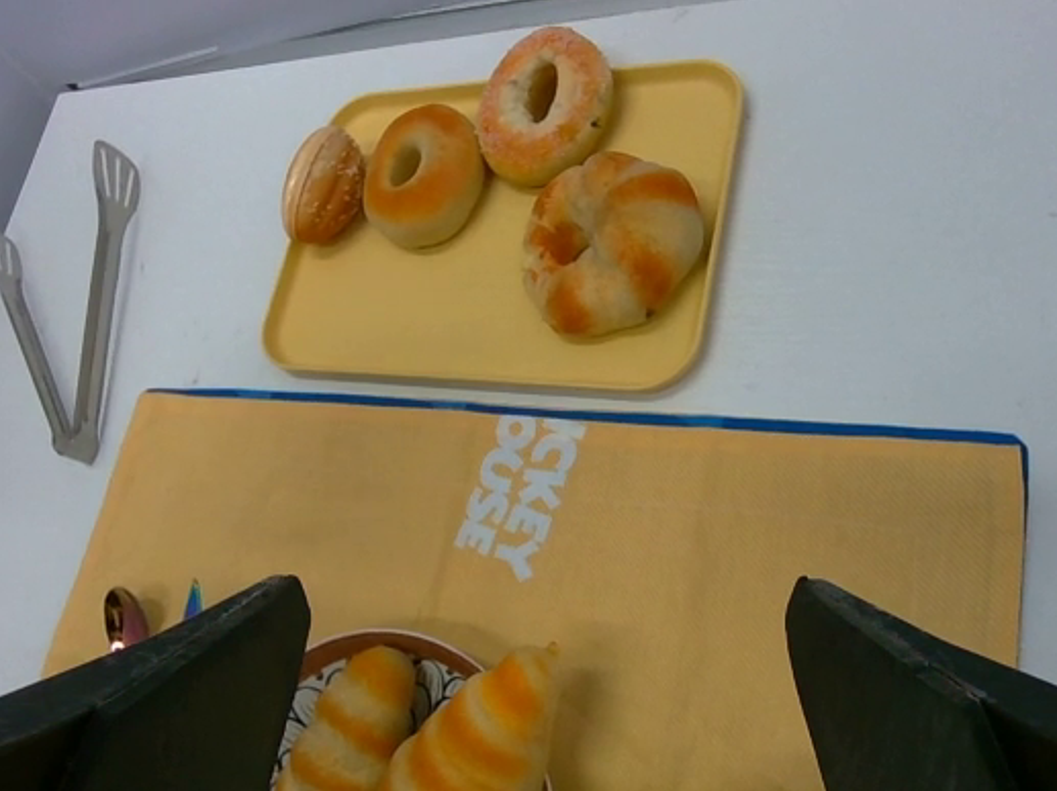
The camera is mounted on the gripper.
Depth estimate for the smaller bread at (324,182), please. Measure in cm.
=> 53.5
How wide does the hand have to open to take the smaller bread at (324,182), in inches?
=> 1.9
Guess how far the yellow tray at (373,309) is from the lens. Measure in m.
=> 0.537
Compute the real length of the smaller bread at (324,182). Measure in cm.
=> 7.9
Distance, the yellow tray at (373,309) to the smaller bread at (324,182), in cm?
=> 9.1
